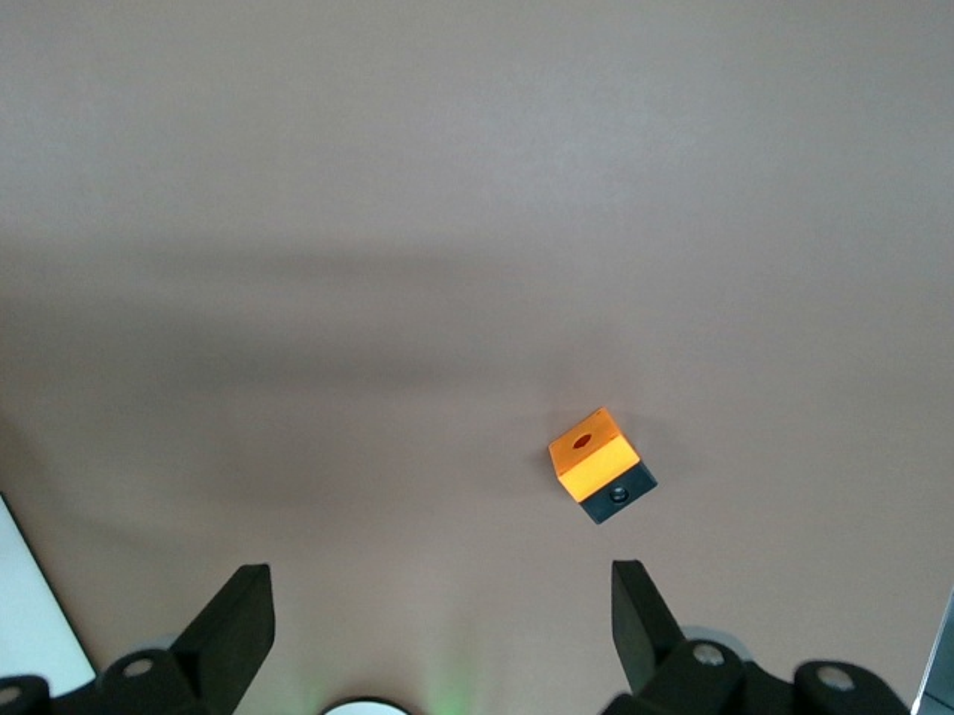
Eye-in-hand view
Q: Along the gripper's forward direction, how far do the fingertips have left to the orange cube?
A: Counting only the direction the gripper points, the orange cube is ahead of the jaw tips by 361 millimeters.
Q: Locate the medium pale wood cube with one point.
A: The camera can't see the medium pale wood cube from here.
